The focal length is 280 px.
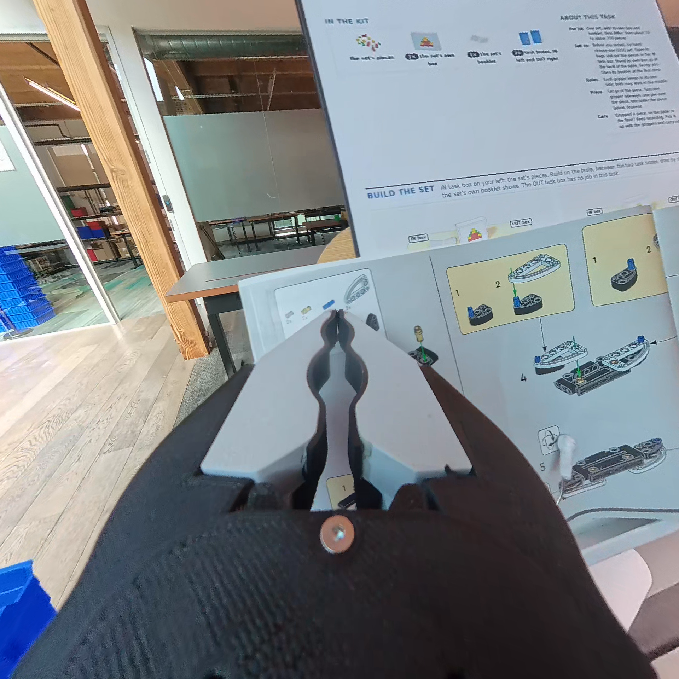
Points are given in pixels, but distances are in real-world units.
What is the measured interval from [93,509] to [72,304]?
13.827 feet

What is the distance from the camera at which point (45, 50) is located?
2463mm

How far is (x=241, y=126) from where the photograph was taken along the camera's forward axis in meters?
2.841

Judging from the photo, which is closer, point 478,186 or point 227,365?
point 478,186

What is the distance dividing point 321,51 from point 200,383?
2.042 metres

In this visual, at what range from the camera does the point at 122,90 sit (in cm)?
246.7

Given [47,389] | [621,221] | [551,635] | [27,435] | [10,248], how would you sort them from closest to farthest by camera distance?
[551,635] → [621,221] → [27,435] → [47,389] → [10,248]

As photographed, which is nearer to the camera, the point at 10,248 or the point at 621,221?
the point at 621,221

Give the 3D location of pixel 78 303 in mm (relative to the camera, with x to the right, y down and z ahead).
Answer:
(-3753, -516, 4099)

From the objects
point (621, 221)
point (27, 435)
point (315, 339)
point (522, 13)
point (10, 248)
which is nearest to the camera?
point (315, 339)

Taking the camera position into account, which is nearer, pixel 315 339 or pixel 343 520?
pixel 343 520

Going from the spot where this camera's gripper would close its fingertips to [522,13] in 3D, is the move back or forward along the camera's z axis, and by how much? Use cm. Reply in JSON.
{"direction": "forward", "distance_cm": 4.8}

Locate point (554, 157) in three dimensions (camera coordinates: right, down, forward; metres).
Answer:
(0.145, -0.123, 0.193)

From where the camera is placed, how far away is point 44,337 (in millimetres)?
3051

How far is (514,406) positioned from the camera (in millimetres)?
174

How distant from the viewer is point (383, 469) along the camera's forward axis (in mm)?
68

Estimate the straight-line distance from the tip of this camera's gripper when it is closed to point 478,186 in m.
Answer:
0.126

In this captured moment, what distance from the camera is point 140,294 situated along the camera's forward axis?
424.1 centimetres

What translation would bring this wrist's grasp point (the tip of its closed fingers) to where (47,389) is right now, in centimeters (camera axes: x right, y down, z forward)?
(-211.4, 38.0, 191.3)

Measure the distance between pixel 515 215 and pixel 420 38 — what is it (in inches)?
5.18

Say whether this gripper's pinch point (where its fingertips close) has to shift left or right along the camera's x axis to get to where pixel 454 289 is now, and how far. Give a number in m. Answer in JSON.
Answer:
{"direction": "right", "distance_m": 0.068}

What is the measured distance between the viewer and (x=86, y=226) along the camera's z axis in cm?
467.9

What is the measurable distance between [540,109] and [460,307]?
15.5 centimetres

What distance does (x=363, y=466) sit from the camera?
0.240 ft

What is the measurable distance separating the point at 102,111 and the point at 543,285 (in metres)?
2.306

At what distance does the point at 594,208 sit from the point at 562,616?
0.247 meters

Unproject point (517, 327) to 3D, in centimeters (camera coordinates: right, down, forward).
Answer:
(10.9, -0.7, 17.5)
